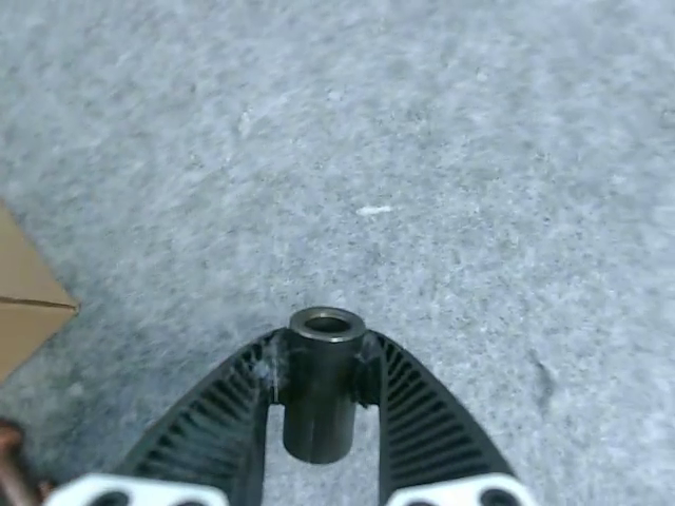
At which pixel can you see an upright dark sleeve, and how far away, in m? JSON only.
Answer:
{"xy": [320, 384], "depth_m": 0.116}

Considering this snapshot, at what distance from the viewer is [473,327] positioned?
173 millimetres

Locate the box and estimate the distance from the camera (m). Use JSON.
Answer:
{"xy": [26, 306], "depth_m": 0.165}

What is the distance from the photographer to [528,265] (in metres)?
0.175

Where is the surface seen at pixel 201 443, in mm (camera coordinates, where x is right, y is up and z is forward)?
(-26, -34, 86)

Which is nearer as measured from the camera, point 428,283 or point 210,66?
point 428,283

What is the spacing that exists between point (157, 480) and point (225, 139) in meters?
0.148

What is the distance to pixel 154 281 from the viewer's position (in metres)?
0.191

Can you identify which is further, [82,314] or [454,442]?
[82,314]

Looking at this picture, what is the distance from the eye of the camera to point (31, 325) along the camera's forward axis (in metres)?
0.174

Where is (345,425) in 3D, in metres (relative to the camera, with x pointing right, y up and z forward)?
(-0.001, -0.044, 0.123)

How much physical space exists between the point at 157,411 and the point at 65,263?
2.86 inches

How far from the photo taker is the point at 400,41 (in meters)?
0.195

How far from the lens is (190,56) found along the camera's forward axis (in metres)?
0.205

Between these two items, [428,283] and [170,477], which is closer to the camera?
[170,477]

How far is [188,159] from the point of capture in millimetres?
198

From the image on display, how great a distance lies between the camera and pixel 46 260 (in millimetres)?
197

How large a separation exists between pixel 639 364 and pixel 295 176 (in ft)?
0.468

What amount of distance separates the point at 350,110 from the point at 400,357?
0.115 m
